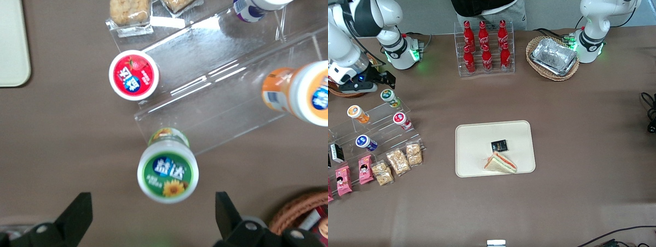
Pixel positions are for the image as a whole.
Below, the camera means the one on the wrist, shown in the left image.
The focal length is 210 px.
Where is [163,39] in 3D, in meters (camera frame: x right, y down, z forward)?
(-0.001, -0.154, 0.384)

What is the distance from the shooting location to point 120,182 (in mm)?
444

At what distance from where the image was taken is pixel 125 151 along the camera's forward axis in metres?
0.431

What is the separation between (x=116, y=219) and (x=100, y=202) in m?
0.051

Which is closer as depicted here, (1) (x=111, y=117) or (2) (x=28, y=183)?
(1) (x=111, y=117)

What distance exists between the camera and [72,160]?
43.8 centimetres

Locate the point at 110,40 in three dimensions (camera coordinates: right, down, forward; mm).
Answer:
(-100, -153, 391)

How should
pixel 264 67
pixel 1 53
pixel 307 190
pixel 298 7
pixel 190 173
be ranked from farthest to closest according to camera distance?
pixel 307 190, pixel 1 53, pixel 298 7, pixel 264 67, pixel 190 173

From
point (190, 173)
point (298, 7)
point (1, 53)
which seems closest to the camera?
point (190, 173)

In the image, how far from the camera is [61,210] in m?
0.461

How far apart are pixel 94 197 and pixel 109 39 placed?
1.054ft

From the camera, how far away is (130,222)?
0.461 m

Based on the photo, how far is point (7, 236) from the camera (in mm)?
99

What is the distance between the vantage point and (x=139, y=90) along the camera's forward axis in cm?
23.5

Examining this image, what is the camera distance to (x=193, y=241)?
46.4cm

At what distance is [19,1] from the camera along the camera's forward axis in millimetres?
381

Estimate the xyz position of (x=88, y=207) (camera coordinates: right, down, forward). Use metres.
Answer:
(-0.048, 0.053, 0.134)

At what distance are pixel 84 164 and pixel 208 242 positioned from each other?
31.8cm

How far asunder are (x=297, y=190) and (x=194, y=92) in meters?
0.346

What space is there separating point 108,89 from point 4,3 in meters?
0.237

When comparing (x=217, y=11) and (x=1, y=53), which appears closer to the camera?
(x=217, y=11)

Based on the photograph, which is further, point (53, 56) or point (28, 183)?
point (28, 183)

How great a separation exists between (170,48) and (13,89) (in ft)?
1.037
